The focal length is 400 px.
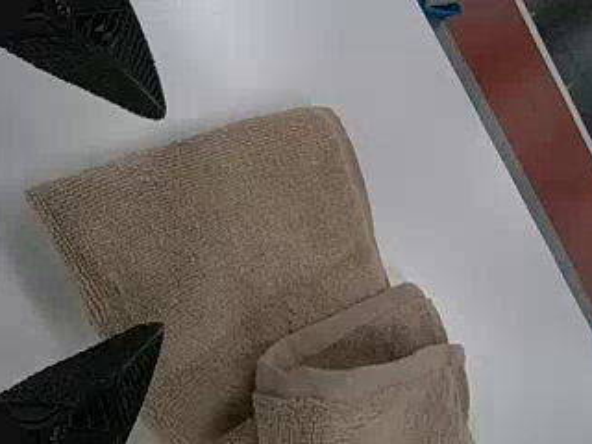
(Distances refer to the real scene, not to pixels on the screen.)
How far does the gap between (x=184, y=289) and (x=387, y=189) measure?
180 mm

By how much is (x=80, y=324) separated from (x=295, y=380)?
10.5cm

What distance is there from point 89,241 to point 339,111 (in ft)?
0.652

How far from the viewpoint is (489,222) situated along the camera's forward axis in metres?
0.375

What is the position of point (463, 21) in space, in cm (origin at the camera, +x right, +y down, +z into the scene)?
(86.4, -103.7, 199.2)

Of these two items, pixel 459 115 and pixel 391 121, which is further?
pixel 459 115

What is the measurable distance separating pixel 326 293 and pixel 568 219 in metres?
2.366

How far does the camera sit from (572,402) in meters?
0.381

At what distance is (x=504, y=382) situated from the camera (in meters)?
0.337

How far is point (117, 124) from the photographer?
8.87 inches

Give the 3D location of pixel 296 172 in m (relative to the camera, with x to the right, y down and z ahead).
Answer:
(0.001, -0.030, 0.247)

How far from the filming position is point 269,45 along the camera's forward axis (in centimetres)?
28.9

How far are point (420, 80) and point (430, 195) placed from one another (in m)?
0.113

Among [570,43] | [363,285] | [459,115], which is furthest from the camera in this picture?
[570,43]

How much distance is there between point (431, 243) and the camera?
0.329 metres

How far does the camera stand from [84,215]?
0.188 metres

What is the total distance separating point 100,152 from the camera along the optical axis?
8.58 inches

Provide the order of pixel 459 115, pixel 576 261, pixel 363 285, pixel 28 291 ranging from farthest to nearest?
pixel 576 261 > pixel 459 115 > pixel 363 285 > pixel 28 291

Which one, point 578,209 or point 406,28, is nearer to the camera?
point 406,28

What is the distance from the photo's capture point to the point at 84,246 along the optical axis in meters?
0.187

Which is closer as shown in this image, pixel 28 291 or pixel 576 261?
pixel 28 291

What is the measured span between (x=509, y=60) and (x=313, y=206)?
7.919ft

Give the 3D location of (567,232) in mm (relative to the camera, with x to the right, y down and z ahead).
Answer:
(1466, 55, 2054)
